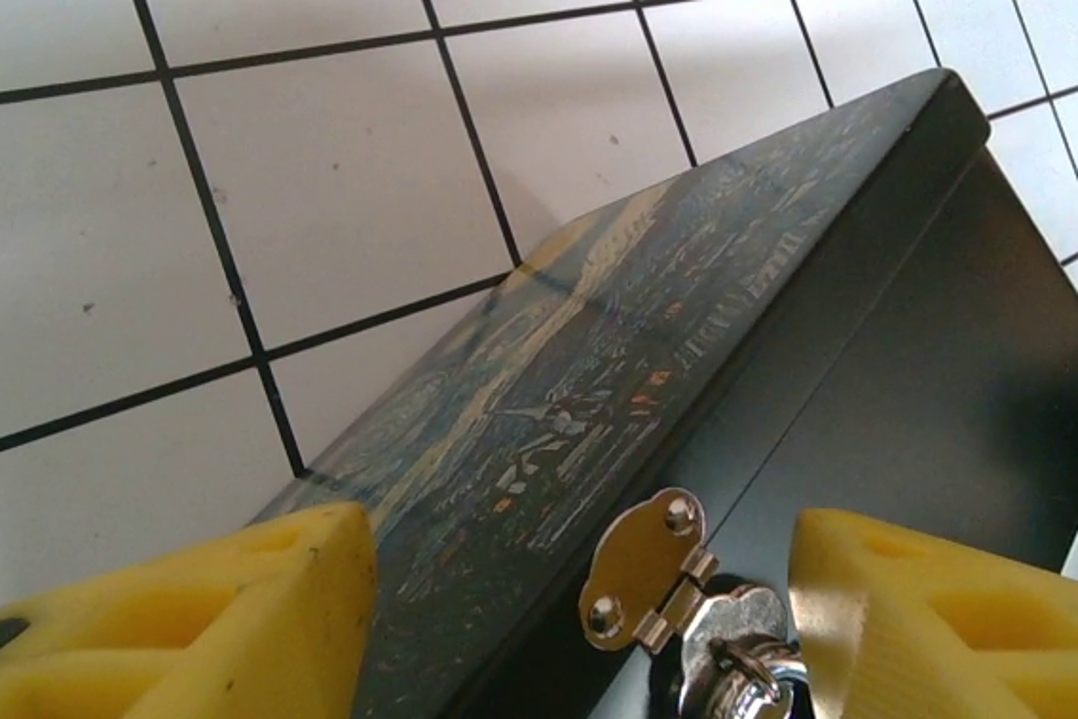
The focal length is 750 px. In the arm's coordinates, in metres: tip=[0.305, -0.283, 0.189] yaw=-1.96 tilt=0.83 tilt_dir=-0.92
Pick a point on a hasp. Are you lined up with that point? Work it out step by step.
Hasp: pixel (642, 571)
Going straight down, the gripper lands at: (555, 536)
Offset right in the image: about 0.010 m
Offset up in the image: about -0.003 m
Image right, in the arm's axes = (cos(yaw), sin(yaw)) = (cos(-1.96), sin(-1.96)) = (-0.379, -0.925)
Image up, in the arm's axes = (-sin(yaw), cos(yaw)) = (0.925, -0.379)
Move = offset right * image right + offset up * image up = 0.010 * (-0.379, -0.925) + (-0.003) * (0.925, -0.379) = (-0.007, -0.008) m
New position = tip + move = (0.305, -0.283) + (-0.007, -0.008) = (0.298, -0.291) m
Distance to move = sqrt((-0.007)^2 + (-0.008)^2) = 0.011 m
Lined up (within 0.02 m)? 0.011 < 0.02, so yes
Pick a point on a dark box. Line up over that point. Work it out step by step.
Dark box: pixel (725, 266)
Going straight down, the gripper lands at: (555, 536)
Offset right in the image: about 0.045 m
Offset up in the image: about 0.046 m
Image right, in the arm's axes = (cos(yaw), sin(yaw)) = (cos(-1.96), sin(-1.96)) = (-0.379, -0.925)
Image up, in the arm's axes = (-sin(yaw), cos(yaw)) = (0.925, -0.379)
Move = offset right * image right + offset up * image up = 0.045 * (-0.379, -0.925) + 0.046 * (0.925, -0.379) = (0.025, -0.059) m
New position = tip + move = (0.305, -0.283) + (0.025, -0.059) = (0.330, -0.342) m
Distance to move = sqrt(0.025^2 + (-0.059)^2) = 0.064 m
Lined up before moving (within 0.02 m)? 0.064 >= 0.02, so no
